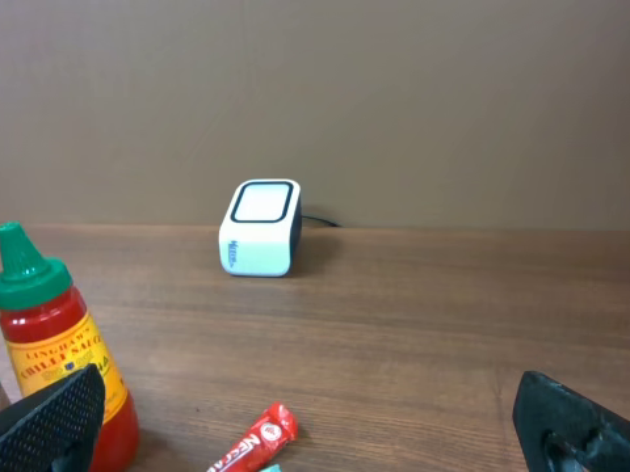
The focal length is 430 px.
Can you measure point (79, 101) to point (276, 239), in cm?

40.5 centimetres

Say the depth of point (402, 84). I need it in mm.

551 millimetres

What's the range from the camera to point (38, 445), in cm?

7.2 centimetres

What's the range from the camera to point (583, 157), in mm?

548 millimetres

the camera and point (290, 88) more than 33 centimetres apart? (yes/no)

yes

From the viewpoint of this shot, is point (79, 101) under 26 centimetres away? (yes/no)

no

